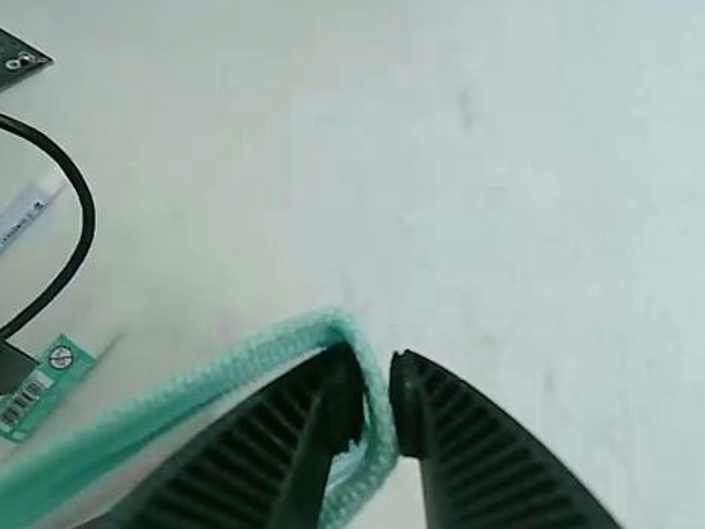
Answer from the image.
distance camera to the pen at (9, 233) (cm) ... 34.7
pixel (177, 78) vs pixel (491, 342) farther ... pixel (177, 78)
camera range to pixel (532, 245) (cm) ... 32.4
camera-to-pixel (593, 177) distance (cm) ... 33.1
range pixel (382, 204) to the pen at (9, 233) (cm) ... 18.1
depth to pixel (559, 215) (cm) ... 32.7
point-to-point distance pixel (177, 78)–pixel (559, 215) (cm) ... 21.2
